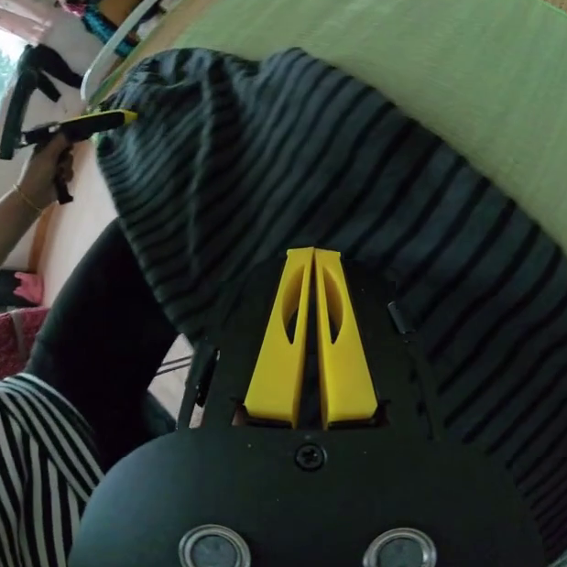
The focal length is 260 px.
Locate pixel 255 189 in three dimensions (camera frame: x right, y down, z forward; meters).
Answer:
(-0.032, -0.099, 0.262)

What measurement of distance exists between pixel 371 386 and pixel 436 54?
0.34 m

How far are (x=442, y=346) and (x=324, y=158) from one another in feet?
0.63

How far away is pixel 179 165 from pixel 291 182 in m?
0.17

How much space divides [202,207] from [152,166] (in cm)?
13.2

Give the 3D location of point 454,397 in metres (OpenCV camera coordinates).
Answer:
(0.136, 0.097, 0.170)

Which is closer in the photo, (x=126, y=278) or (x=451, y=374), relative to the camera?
(x=451, y=374)

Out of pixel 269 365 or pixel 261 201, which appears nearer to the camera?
pixel 269 365

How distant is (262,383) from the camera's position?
68 millimetres

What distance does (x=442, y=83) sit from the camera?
0.18 metres

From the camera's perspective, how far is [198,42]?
0.37m

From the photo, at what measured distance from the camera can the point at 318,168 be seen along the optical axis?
0.723 feet

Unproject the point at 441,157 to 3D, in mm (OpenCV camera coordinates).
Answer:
(121, -96, 159)

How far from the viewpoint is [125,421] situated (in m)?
0.32

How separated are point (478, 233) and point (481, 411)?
0.15 m

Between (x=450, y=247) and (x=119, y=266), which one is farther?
(x=119, y=266)

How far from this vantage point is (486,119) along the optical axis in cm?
16.5

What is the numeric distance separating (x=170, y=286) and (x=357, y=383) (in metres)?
0.26

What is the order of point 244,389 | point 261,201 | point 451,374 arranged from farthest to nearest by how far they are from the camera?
point 261,201, point 451,374, point 244,389

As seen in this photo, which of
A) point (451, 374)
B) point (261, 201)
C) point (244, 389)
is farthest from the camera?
point (261, 201)

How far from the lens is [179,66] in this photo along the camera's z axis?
0.32 m

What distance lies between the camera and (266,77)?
0.24m

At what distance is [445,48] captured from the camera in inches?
6.90
